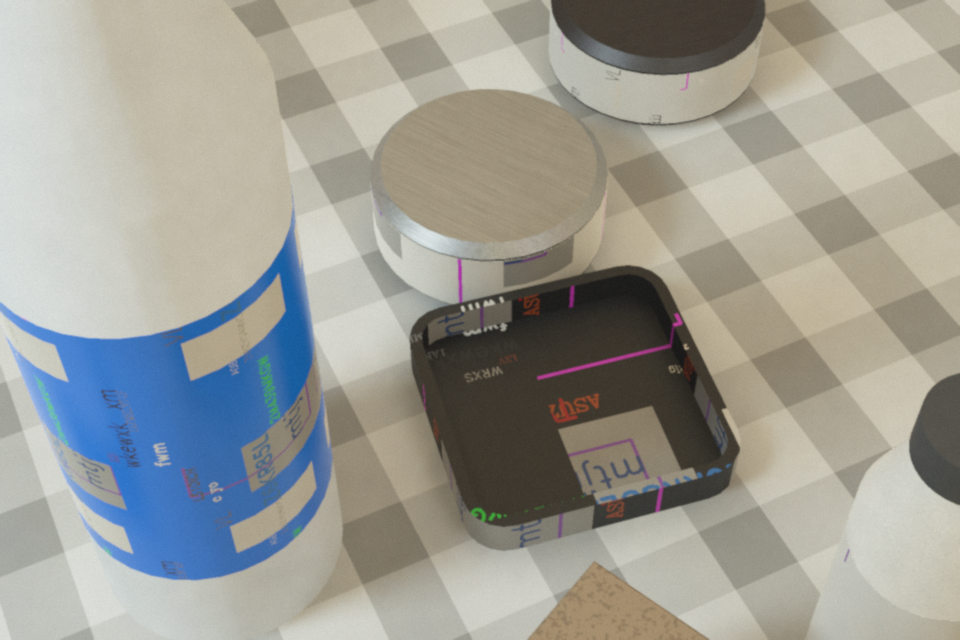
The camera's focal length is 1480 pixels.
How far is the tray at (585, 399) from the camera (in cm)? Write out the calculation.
Actual size: about 9.4 cm
Endpoints: (435, 439), (707, 368)
Size in the image = sqrt((707 - 435)^2 + (439 - 368)^2) = 281 px
Depth = focal length * actual size / size in the image = 1480 * 9.4 / 281 = 49.5 cm
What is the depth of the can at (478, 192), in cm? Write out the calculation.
Actual size: about 8.5 cm
Endpoints: (373, 217), (606, 163)
Size in the image = sqrt((606 - 373)^2 + (217 - 163)^2) = 239 px
Depth = focal length * actual size / size in the image = 1480 * 8.5 / 239 = 52.6 cm
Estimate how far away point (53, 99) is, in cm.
28.9
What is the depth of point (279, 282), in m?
0.35
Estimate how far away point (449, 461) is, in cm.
47.0
